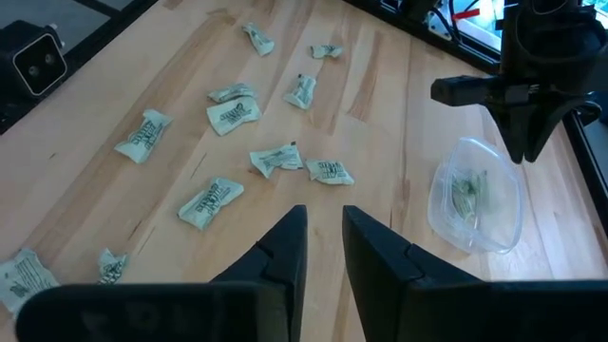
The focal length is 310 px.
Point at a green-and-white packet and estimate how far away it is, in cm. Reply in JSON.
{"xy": [197, 213], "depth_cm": 26.4}
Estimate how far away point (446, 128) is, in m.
0.462
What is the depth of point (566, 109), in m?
0.286
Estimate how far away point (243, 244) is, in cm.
27.3
